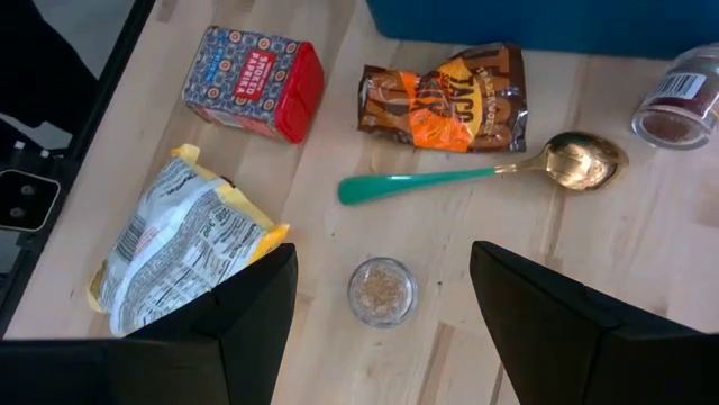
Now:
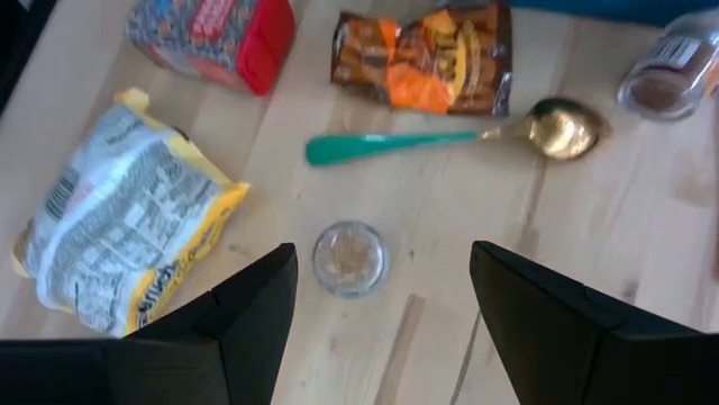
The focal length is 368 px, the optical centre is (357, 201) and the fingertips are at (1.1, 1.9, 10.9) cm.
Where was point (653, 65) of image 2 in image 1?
[661, 100]
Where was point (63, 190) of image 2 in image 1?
[131, 236]
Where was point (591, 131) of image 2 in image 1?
[607, 161]
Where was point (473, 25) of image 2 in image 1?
[486, 70]
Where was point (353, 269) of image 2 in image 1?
[385, 301]
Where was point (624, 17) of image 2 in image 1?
[631, 53]
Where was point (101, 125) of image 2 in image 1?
[162, 178]
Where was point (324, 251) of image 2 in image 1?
[358, 285]
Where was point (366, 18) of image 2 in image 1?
[388, 70]
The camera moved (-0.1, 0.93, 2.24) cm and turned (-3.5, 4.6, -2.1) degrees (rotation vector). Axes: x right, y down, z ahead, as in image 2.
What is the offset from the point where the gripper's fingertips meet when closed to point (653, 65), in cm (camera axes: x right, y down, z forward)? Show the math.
In image 1: (661, 100)
Lens distortion: small
With the camera's turn undone = (661, 100) rotated by (3.5, -4.6, 2.1) degrees = (623, 93)
Disparity in x = 623 − 653 = -30 px
Pixels from centre = 623 − 357 = 266 px
Depth = (focal length × move right − pixels from centre × move ahead) / disparity = (368 × (-0.1) − 266 × 2.24) / (-30) = (-36.8 − 595.84) / (-30) = -632.64 / (-30) = 21.1 cm
Right of the camera ≈ 17.3 cm
Down from the camera ≈ -7.9 cm
From the fingertips = (right, down, depth) − fingertips = (17.3, -7.9, 21.1) − (1.1, 1.9, 10.9) = (16.2, -9.8, 10.2) cm
If I closed now, would that point be between the fingertips? no
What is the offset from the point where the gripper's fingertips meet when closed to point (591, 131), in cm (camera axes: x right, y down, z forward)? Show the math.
In image 1: (607, 161)
Lens distortion: small
With the camera's turn undone = (607, 161) rotated by (3.5, -4.6, 2.1) degrees = (569, 149)
Disparity in x = 569 − 591 = -22 px
Pixels from centre = 569 − 357 = 212 px
Depth = (focal length × move right − pixels from centre × move ahead) / disparity = (368 × (-0.1) − 212 × 2.24) / (-22) = (-36.8 − 474.88) / (-22) = -511.68 / (-22) = 23.3 cm
Right of the camera ≈ 15.0 cm
Down from the camera ≈ -4.5 cm
From the fingertips = (right, down, depth) − fingertips = (15.0, -4.5, 23.3) − (1.1, 1.9, 10.9) = (13.9, -6.4, 12.4) cm
If I closed now, would that point be between the fingertips? no
